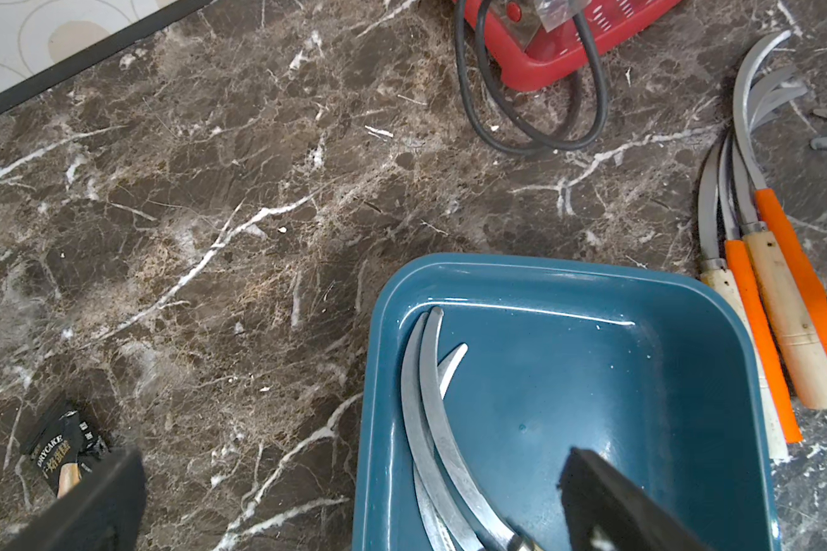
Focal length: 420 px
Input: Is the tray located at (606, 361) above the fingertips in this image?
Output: Yes.
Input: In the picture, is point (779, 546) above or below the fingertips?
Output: In the picture, point (779, 546) is below the fingertips.
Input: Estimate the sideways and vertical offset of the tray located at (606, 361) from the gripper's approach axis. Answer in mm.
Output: It's 199 mm right and 150 mm down.
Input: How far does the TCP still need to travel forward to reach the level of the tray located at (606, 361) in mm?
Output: 193 mm in the pointing direction.
